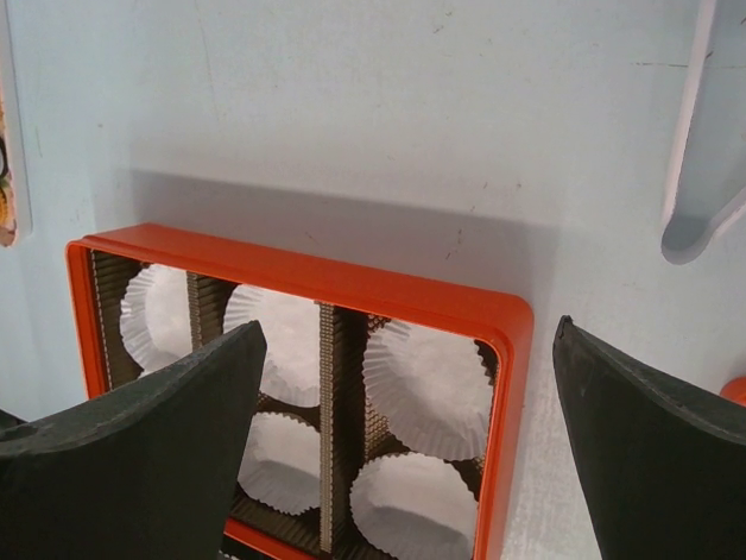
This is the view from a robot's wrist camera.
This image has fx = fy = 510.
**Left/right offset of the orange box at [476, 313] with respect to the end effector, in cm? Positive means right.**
3.4

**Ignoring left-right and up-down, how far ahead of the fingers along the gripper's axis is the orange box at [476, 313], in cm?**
6.7

